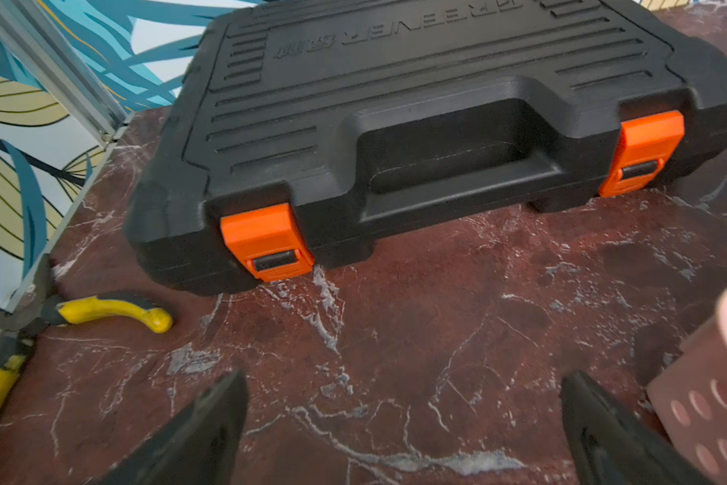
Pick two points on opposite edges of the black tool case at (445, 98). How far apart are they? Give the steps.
Real size ≈ 34.4 cm
Opposite edges: (143, 175), (690, 37)
Size in the image = √((690 - 143)² + (175 - 37)²) = 564 px
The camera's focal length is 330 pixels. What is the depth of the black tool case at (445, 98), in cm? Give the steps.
Distance from the camera = focal length × real size / size in the image = 330 × 34.4 / 564 = 20.1 cm
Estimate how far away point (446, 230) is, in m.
0.233
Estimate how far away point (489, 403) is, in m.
0.166
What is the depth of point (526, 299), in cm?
19.7
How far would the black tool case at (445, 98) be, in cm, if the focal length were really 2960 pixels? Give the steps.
Distance from the camera = focal length × real size / size in the image = 2960 × 34.4 / 564 = 180.5 cm
